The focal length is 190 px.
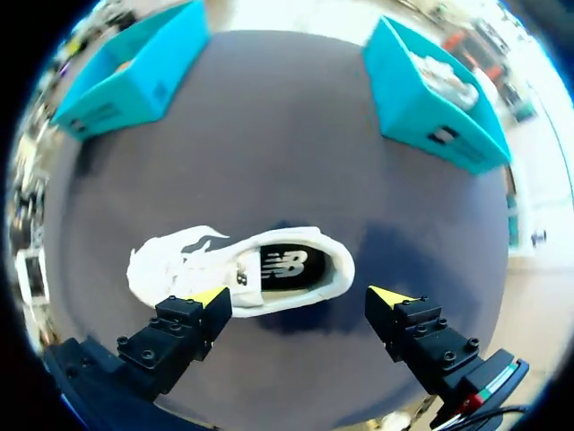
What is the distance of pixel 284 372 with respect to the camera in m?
0.234

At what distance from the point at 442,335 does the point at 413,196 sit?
0.992 feet

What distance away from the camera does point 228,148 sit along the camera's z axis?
0.256 m

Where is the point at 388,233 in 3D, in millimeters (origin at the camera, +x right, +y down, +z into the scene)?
(143, 21, 280)

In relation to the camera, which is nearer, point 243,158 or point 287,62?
point 243,158

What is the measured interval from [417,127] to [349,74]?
0.192 metres

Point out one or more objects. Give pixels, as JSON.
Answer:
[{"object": "insole", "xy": [285, 267]}]

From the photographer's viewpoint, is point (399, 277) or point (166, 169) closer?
point (166, 169)

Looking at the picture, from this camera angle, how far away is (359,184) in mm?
280

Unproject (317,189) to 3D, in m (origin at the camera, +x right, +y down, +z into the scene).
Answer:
(0.025, -0.045, 0.269)

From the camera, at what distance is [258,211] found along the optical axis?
25.5 cm

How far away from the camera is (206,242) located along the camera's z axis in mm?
237

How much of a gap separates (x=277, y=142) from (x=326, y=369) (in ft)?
1.238

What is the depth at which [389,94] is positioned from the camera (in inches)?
9.87

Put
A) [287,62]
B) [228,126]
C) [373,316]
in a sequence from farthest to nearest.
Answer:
[287,62] > [228,126] > [373,316]

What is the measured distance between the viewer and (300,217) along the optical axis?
262 mm

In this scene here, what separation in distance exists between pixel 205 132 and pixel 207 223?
147 millimetres

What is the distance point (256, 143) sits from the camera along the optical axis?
263 millimetres
